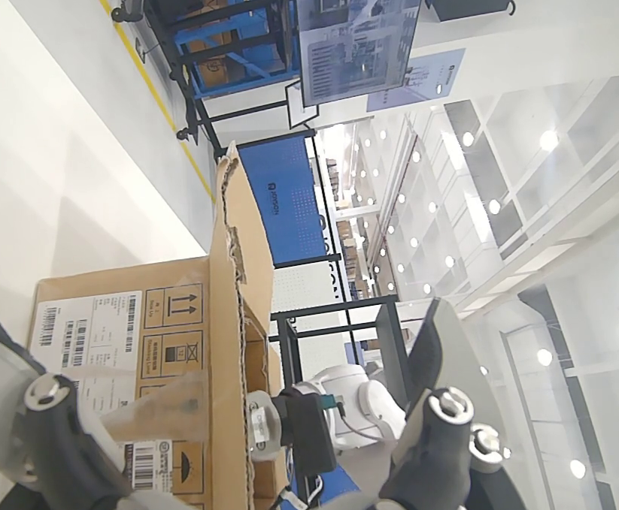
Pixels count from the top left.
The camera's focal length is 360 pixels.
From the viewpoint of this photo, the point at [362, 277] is 18.9 ft away.
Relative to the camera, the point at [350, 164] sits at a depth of 18.5 ft.
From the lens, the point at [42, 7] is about 4.3 ft away.
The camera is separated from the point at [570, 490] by 14.7 ft.
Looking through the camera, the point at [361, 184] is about 18.9 ft away.
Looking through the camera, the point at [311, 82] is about 9.4 ft away.
